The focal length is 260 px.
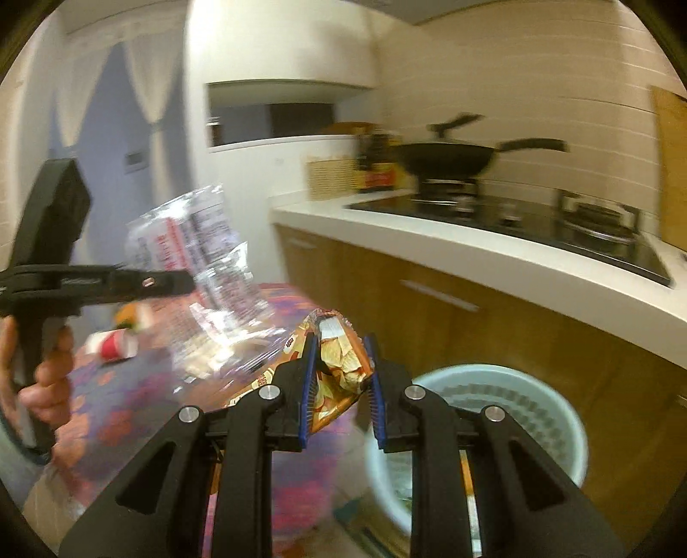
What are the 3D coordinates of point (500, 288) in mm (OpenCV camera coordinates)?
(203, 12, 296)

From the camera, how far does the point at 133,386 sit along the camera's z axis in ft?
0.875

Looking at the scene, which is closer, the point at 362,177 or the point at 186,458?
the point at 186,458

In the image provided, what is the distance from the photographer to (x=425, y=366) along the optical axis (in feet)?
1.617

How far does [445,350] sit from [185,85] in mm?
1055

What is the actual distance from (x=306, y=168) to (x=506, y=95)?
0.779m

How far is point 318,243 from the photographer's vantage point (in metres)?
0.699

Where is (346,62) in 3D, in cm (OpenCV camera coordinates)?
(1.9, -94.5, 86.7)

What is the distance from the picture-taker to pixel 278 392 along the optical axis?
0.077 metres

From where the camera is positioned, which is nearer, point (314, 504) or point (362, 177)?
point (314, 504)

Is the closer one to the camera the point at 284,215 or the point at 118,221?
the point at 284,215

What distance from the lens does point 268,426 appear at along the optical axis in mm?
67

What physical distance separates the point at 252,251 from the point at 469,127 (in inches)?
35.55

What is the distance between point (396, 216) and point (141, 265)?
1.511 feet

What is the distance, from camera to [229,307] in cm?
19.0

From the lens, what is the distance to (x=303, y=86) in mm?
882

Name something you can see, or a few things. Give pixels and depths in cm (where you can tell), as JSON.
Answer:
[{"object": "red cup", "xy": [114, 346]}, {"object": "wooden counter", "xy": [472, 266], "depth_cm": 32.4}, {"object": "orange chip bag", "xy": [339, 365], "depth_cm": 9.5}, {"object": "pale green basket", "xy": [494, 386], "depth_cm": 32.5}]

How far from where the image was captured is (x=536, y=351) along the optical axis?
0.922 ft
